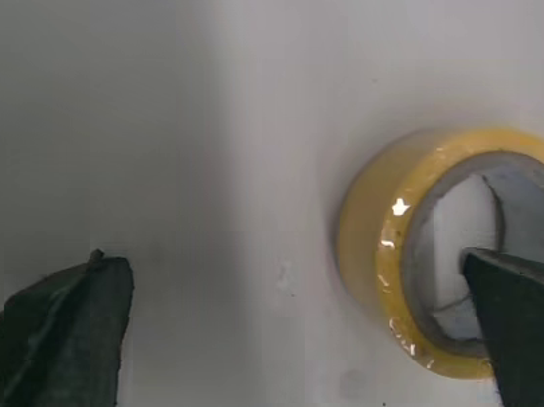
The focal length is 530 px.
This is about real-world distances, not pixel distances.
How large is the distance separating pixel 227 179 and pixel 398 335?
0.143ft

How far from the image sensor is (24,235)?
0.301 feet

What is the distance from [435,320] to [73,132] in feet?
0.25

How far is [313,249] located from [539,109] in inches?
2.37

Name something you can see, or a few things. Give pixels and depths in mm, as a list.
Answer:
- loose yellow tape roll (371, 245): 97 mm

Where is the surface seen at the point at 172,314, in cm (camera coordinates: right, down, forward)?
(-1.9, 2.2, 10.1)

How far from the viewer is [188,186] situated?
99mm

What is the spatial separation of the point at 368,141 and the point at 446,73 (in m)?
0.02

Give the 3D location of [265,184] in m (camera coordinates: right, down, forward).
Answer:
(-0.001, -0.004, 0.104)

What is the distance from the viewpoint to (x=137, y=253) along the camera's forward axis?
0.321 ft

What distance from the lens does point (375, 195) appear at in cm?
10.0

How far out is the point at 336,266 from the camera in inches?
4.34

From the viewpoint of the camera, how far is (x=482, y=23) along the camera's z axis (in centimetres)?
11.3

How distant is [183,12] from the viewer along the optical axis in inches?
3.77

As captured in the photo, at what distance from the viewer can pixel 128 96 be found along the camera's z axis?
0.10 metres
